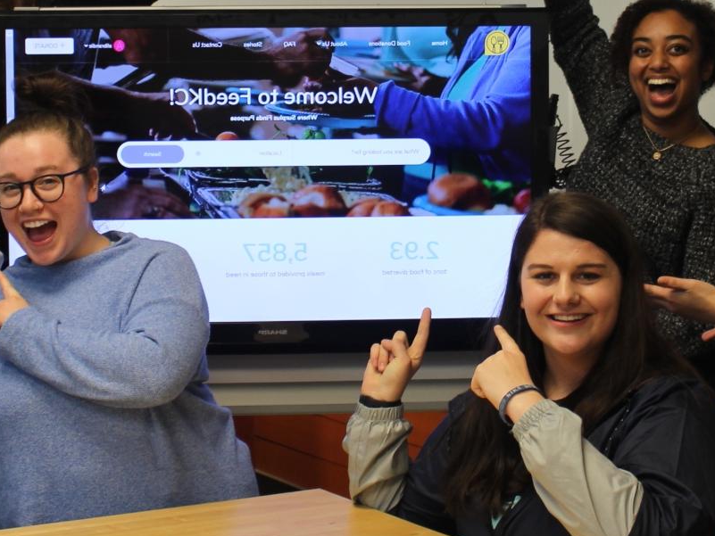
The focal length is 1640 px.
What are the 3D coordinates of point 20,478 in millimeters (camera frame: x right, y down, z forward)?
(-537, 334, 2638)

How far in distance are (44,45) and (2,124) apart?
0.17 meters

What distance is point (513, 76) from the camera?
3.10m

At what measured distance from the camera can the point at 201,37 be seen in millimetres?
3084

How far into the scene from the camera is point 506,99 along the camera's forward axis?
3105 millimetres

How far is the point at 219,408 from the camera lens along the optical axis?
111 inches

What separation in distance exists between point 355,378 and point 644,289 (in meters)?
0.90

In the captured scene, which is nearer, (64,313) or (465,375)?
(64,313)

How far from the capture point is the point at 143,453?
2675mm

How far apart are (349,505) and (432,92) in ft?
2.88

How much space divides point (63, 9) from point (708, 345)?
1418mm

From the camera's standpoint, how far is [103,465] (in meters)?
2.65

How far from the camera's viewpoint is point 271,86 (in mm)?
3086

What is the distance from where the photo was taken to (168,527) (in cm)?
248

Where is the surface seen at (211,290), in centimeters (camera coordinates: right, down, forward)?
(-28, 4, 314)

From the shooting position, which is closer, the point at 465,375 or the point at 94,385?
the point at 94,385

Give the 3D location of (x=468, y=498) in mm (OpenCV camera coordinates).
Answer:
(162, 336, 2414)

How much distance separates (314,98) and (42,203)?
2.07 ft

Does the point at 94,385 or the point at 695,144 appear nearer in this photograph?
the point at 94,385

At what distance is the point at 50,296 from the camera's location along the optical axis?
273cm

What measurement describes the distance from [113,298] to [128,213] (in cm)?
43
